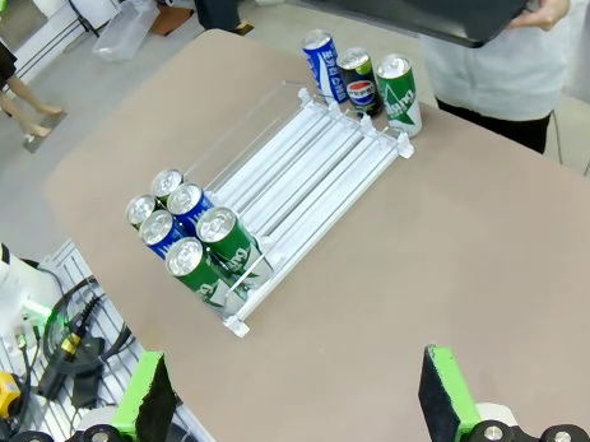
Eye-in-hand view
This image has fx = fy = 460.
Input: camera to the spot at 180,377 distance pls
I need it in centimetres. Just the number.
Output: 61.5
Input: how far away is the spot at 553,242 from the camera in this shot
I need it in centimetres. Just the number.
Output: 53.5
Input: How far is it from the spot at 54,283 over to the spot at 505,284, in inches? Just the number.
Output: 37.4
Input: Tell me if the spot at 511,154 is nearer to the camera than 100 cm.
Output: Yes.
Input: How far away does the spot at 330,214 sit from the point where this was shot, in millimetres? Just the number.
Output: 669
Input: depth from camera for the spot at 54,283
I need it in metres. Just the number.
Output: 0.987
